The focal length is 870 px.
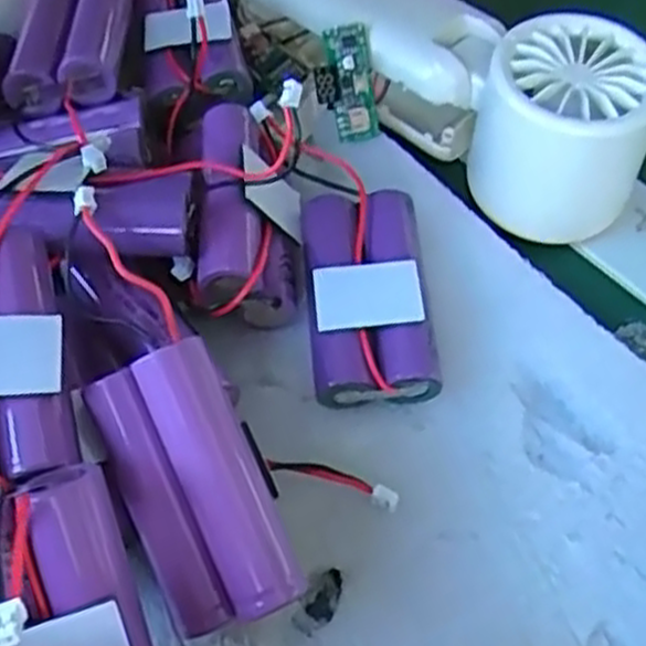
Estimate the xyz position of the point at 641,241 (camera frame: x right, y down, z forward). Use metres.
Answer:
(0.109, -0.028, 0.292)

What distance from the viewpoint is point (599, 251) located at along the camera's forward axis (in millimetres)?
290

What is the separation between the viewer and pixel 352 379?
24.3 cm

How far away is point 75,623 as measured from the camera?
186 millimetres

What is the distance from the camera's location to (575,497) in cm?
23.3

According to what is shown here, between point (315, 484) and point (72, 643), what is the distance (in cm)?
7.5

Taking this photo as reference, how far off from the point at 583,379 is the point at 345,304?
0.075 m

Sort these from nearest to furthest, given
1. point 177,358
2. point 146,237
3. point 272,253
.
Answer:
point 177,358 < point 146,237 < point 272,253

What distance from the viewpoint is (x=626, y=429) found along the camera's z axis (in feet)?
0.803

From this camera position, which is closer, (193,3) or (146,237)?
(146,237)

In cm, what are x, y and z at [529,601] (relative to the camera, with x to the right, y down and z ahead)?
(5.3, 7.1, 22.1)

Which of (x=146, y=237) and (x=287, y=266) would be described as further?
(x=287, y=266)

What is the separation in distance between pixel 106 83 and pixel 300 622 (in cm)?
17.2

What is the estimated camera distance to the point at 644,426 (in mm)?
244

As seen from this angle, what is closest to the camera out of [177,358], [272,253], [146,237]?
[177,358]

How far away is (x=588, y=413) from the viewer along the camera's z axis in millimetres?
249

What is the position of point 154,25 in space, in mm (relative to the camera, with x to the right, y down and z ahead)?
(-58, -103, 299)

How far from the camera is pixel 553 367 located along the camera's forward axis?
0.258 meters

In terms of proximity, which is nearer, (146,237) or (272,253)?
(146,237)

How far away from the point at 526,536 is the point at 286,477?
0.066m

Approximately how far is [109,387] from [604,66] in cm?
17.6

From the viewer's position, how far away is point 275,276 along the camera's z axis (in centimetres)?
25.7

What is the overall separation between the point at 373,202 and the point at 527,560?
0.376ft
